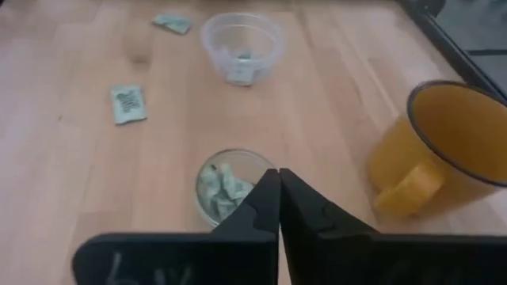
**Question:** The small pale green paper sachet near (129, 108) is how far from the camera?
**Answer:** About 29.6 cm.

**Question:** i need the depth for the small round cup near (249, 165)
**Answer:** About 22.3 cm.

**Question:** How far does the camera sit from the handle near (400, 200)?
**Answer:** About 20.4 cm.

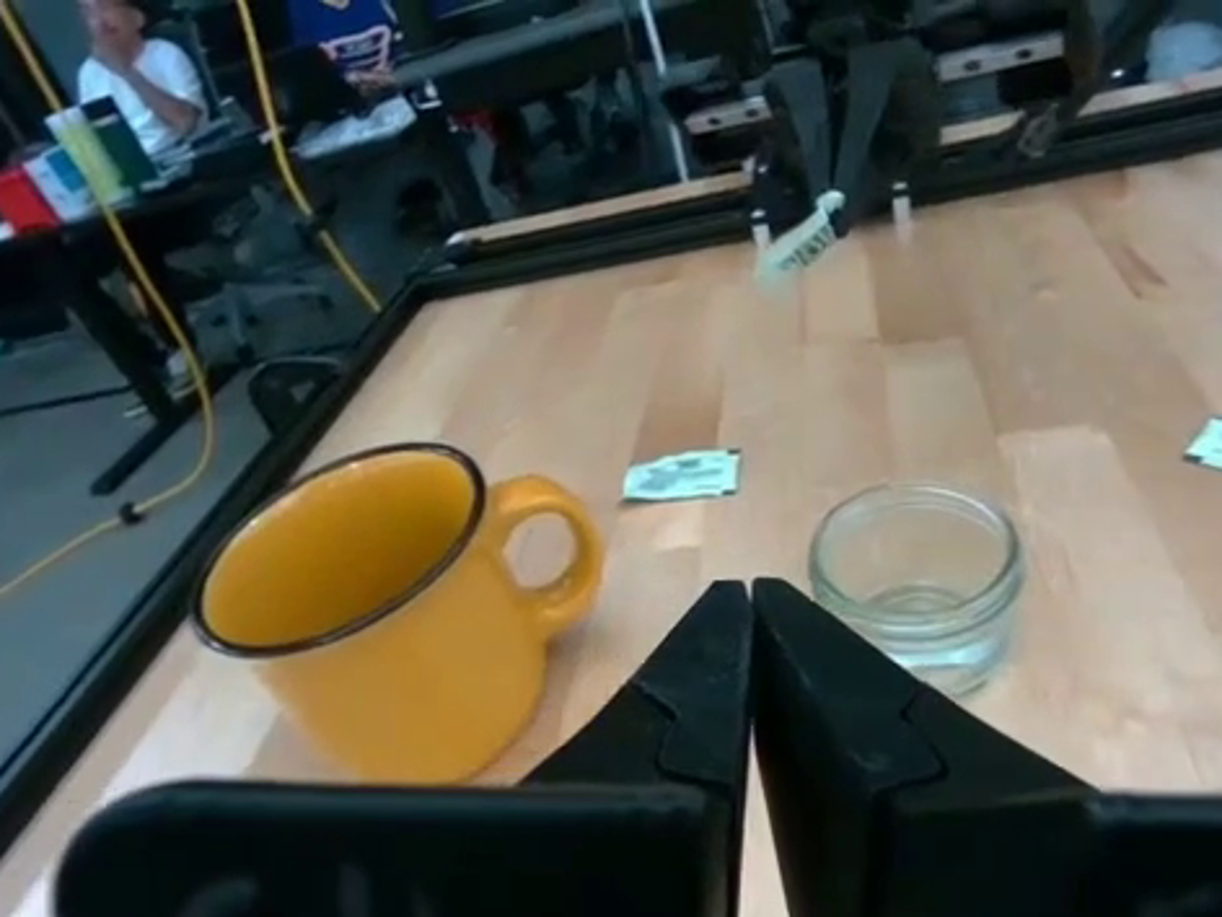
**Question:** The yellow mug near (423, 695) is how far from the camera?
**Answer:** About 29.5 cm.

